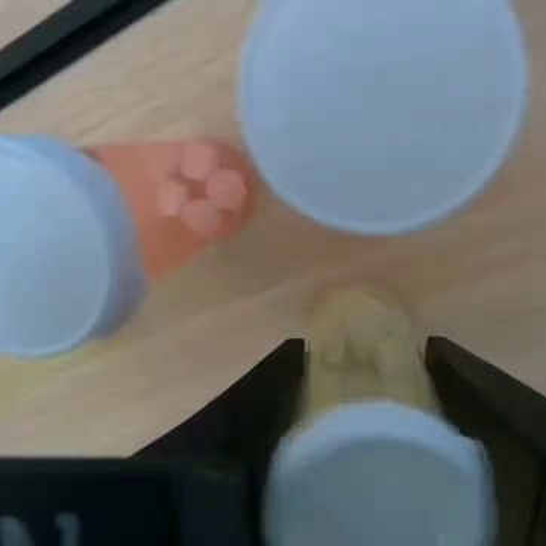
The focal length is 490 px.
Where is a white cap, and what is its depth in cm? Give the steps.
Position in the image: (21, 228)
Opposite edges: (4, 137), (45, 355)
Apparent size = √((45 - 4)² + (355 - 137)²) = 222 px
Real size ≈ 2.4 cm
Depth = focal length · real size / apparent size = 490 · 2.4 / 222 = 5.3 cm
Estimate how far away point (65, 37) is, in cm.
13.1
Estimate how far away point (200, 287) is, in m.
0.117
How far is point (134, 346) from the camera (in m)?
0.125
